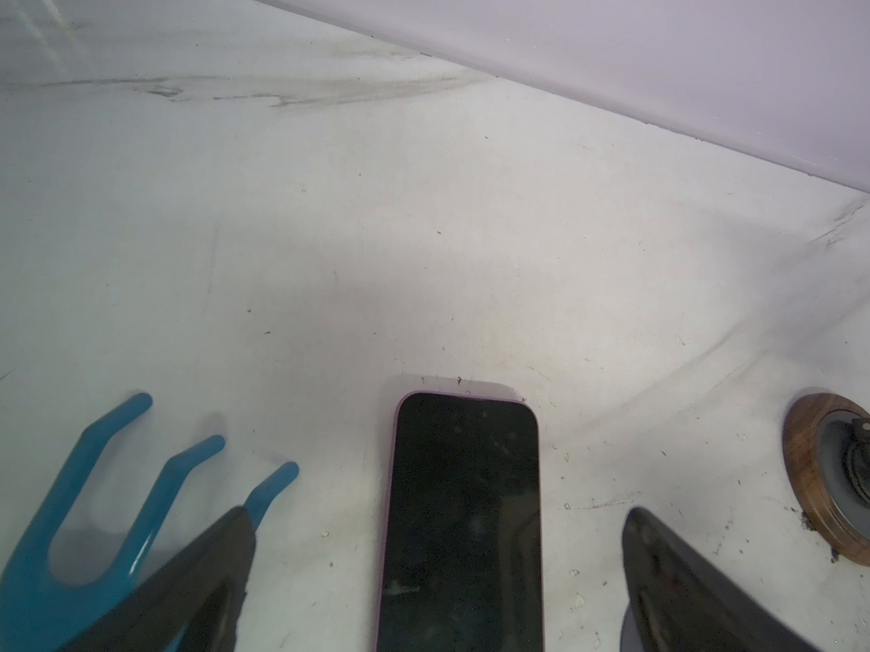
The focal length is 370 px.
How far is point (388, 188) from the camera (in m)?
0.219
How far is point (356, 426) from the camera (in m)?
0.172
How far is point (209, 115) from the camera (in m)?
0.207
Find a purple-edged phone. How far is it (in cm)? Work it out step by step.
Location: (465, 541)
Edge pixels: (387, 521), (540, 521)
Apparent span = 540 − 387 = 153 px
Actual span ≈ 6.9 cm
Distance = focal length × actual span ÷ apparent span = 370 × 6.9 ÷ 153 = 16.7 cm
